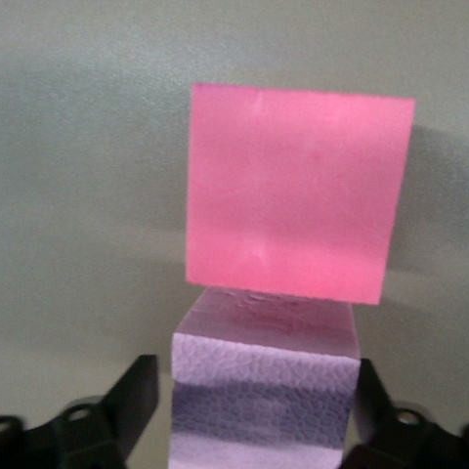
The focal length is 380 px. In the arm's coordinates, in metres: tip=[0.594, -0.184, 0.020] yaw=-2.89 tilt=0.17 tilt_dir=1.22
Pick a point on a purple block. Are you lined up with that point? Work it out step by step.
Purple block: at (266, 365)
Going straight down, the gripper lands at: (254, 381)
Error right in the picture ≈ 0.011 m
Error up in the picture ≈ 0.032 m
Picture right, in the arm's axes = (cos(yaw), sin(yaw)) = (cos(-2.89), sin(-2.89)) = (-0.969, -0.249)
Picture up, in the arm's axes = (-sin(yaw), cos(yaw)) = (0.249, -0.969)
Move = error right × picture right + error up × picture up = 0.011 × (-0.969, -0.249) + 0.032 × (0.249, -0.969) = (-0.003, -0.034) m
New position = tip + move = (0.594, -0.184) + (-0.003, -0.034) = (0.591, -0.218) m
Length of the move = √((-0.003)² + (-0.034)²) = 0.034 m
Lined up (within 0.02 m)? 0.034 ≥ 0.02, so no
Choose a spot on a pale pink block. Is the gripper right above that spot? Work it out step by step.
Pale pink block: at (296, 171)
Going straight down, the gripper lands at: (254, 381)
Error right in the picture ≈ 0.020 m
Error up in the picture ≈ 0.092 m
Picture right, in the arm's axes = (cos(yaw), sin(yaw)) = (cos(-2.89), sin(-2.89)) = (-0.969, -0.249)
Picture up, in the arm's axes = (-sin(yaw), cos(yaw)) = (0.249, -0.969)
Move = error right × picture right + error up × picture up = 0.020 × (-0.969, -0.249) + 0.092 × (0.249, -0.969) = (0.004, -0.094) m
New position = tip + move = (0.594, -0.184) + (0.004, -0.094) = (0.598, -0.278) m
Length of the move = √(0.004² + (-0.094)²) = 0.094 m
Lined up (within 0.02 m)? 0.094 ≥ 0.02, so no
